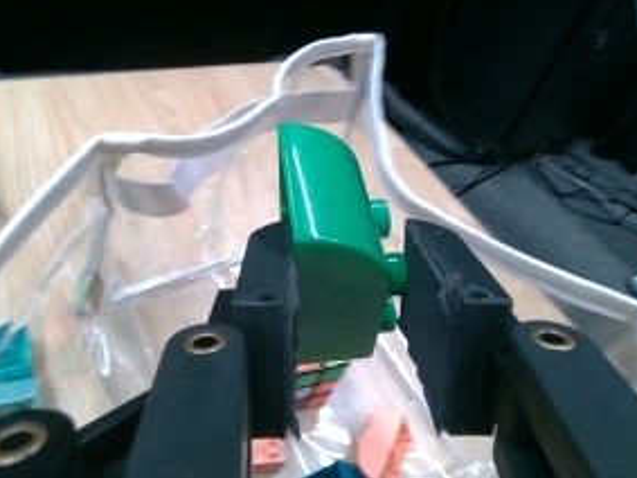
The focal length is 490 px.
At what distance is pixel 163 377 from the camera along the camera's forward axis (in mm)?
62

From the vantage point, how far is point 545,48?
54.89 inches

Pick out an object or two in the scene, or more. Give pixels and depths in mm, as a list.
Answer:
- green brick [332, 235]: 89 mm

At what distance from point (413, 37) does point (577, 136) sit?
0.84m

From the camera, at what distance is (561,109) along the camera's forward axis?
165.7cm

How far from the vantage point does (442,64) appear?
158.5cm

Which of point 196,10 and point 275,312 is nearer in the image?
point 275,312

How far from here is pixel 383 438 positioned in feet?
0.99

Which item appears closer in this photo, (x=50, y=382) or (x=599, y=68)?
(x=50, y=382)

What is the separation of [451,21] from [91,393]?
150.8cm

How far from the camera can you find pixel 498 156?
1704 millimetres

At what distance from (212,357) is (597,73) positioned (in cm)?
185.8

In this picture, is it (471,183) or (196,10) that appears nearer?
(196,10)

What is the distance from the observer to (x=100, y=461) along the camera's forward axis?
6.3 cm

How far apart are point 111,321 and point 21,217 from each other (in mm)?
205

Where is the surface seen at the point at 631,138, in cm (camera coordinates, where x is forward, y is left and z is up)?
(195.6, -124.7, 40.0)

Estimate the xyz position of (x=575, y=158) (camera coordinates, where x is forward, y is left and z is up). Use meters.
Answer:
(1.939, -1.012, 0.316)

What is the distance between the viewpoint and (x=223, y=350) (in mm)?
67
